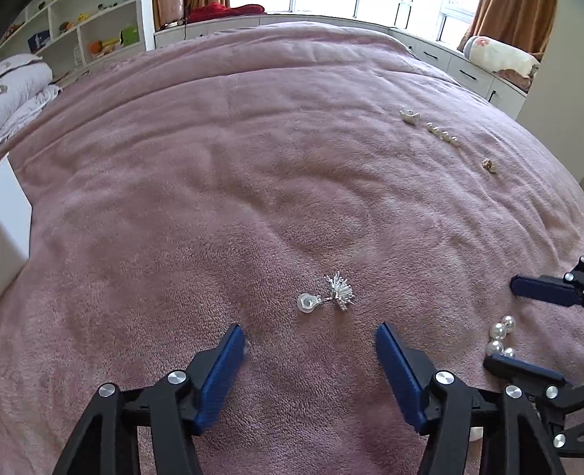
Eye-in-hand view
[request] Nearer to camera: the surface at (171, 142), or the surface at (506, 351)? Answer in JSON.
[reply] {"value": "surface at (506, 351)"}
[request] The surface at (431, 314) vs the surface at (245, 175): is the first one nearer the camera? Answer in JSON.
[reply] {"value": true}
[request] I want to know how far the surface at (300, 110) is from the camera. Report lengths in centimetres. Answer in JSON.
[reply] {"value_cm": 25.9}
